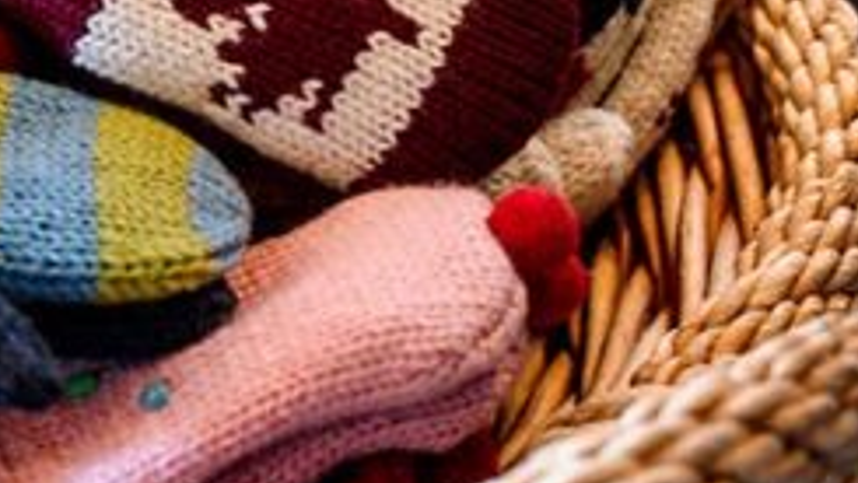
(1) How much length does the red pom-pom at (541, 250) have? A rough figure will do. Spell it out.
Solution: three centimetres
